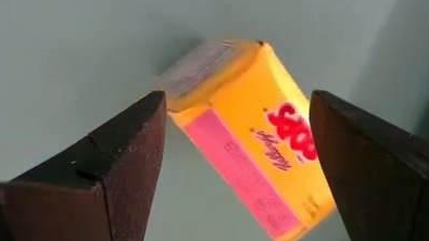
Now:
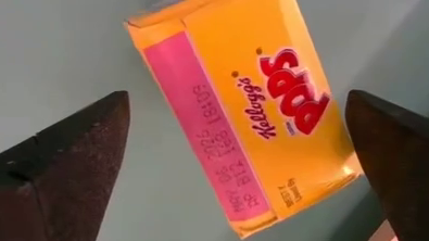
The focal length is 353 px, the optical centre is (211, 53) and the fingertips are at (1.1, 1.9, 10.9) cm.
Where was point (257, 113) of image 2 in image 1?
[274, 153]
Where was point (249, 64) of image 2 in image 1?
[260, 120]
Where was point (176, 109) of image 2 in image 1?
[216, 164]
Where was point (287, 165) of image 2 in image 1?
[304, 186]
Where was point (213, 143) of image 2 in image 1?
[247, 183]
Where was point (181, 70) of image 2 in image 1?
[214, 135]
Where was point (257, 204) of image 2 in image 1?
[290, 220]
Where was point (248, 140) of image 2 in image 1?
[272, 175]
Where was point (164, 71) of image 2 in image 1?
[202, 139]
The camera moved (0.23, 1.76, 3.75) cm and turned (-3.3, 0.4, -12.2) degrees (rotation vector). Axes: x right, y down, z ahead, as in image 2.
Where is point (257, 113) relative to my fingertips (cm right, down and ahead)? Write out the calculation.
Same point in image 1: (274, 153)
Lens distortion: small
With the camera's turn undone = (274, 153) rotated by (3.3, -0.4, 12.2) degrees = (250, 142)
Disparity in y = 142 - 113 = 29 px
Pixels from centre = 142 - 53 = 89 px
Depth = (focal length · move down - pixels from centre · move ahead) / disparity = (353 · 1.76 - 89 · 3.75) / 29 = (621.28 - 333.75) / 29 = 287.53 / 29 = 9.9 cm
Right of the camera = (x - centre x) · depth / focal length = (257 - 211) · 9.9 / 353 = 1.3 cm
Down from the camera = (y - centre y) · depth / focal length = (113 - 53) · 9.9 / 353 = 1.7 cm
Offset = (right, down, depth) - fingertips = (1.3, 1.7, 9.9) - (1.1, 1.9, 10.9) = (0.2, -0.2, -1.0) cm
If I closed now, would that point be between the fingertips? yes
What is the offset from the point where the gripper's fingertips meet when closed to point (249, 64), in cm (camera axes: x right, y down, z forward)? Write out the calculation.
Same point in image 1: (260, 120)
Lens distortion: small
With the camera's turn undone = (260, 120) rotated by (3.3, -0.4, 12.2) degrees = (244, 108)
Disparity in y = 108 - 64 = 44 px
Pixels from centre = 108 - 53 = 55 px
Depth = (focal length · move down - pixels from centre · move ahead) / disparity = (353 · 1.76 - 55 · 3.75) / 44 = (621.28 - 206.25) / 44 = 415.03 / 44 = 9.4 cm
Right of the camera = (x - centre x) · depth / focal length = (249 - 211) · 9.4 / 353 = 1.0 cm
Down from the camera = (y - centre y) · depth / focal length = (64 - 53) · 9.4 / 353 = 0.3 cm
Offset = (right, down, depth) - fingertips = (1.0, 0.3, 9.4) - (1.1, 1.9, 10.9) = (-0.1, -1.6, -1.5) cm
If I closed now, would that point be between the fingertips? no
